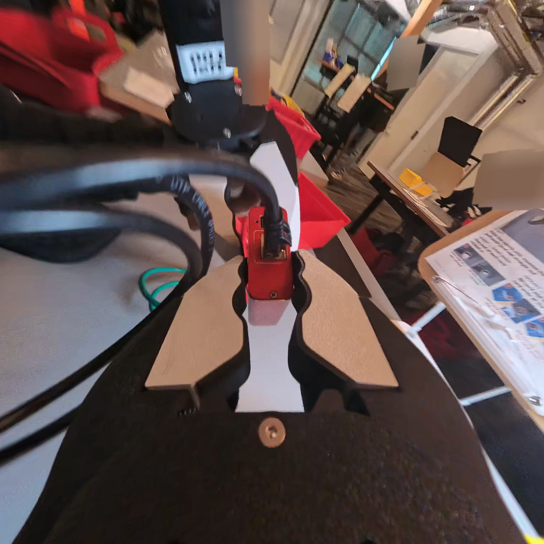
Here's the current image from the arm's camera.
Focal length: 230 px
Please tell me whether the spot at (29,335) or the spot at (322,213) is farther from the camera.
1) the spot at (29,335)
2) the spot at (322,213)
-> 2
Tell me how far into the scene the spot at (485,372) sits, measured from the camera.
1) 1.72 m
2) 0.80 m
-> 1
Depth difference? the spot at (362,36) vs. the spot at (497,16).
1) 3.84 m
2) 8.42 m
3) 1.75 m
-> 3
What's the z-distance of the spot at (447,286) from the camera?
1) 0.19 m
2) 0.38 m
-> 2
